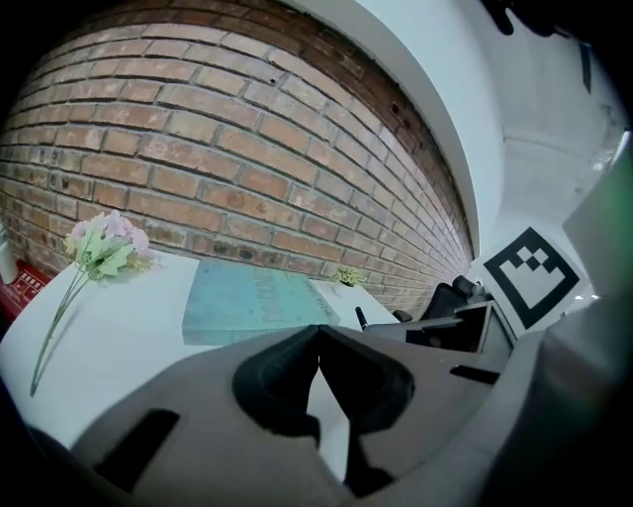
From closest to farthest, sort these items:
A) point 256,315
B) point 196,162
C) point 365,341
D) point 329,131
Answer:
point 365,341, point 256,315, point 196,162, point 329,131

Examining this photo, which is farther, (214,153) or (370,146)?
(370,146)

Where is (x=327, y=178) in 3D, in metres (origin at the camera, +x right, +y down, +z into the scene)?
(0.029, -0.190, 0.360)

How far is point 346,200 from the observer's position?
411mm

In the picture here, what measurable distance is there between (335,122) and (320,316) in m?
0.45

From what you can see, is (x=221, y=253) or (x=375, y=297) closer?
(x=221, y=253)

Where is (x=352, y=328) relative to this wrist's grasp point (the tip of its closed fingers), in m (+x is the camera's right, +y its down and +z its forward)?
(0.072, 0.115, 0.196)

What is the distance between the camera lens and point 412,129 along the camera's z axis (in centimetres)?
39.8

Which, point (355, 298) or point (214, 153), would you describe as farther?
point (355, 298)

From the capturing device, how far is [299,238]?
396mm

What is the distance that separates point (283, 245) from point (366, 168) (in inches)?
12.86

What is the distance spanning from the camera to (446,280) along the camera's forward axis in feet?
4.45

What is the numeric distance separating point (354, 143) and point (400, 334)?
440 millimetres

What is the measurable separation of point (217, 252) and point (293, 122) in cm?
34.7

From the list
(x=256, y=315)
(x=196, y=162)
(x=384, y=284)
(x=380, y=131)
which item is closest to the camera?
(x=256, y=315)

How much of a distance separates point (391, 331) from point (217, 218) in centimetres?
36.4

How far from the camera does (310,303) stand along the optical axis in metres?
0.28

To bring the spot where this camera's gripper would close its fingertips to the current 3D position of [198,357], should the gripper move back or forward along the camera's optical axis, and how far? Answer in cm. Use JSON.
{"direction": "back", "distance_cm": 6.2}

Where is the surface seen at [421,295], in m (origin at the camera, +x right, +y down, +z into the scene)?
(0.883, 0.362, 1.075)

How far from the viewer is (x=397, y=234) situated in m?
0.58

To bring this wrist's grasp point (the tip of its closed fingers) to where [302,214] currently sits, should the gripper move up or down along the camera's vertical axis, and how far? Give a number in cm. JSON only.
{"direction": "up", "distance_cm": 15.1}

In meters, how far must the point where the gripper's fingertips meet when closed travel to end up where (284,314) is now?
0.14

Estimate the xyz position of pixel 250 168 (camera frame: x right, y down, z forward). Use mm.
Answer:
(-140, -179, 279)

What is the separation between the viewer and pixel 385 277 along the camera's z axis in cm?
66.9

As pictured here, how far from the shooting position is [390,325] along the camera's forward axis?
120 millimetres

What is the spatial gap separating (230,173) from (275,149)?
0.11 m

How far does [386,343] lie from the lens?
6.8cm
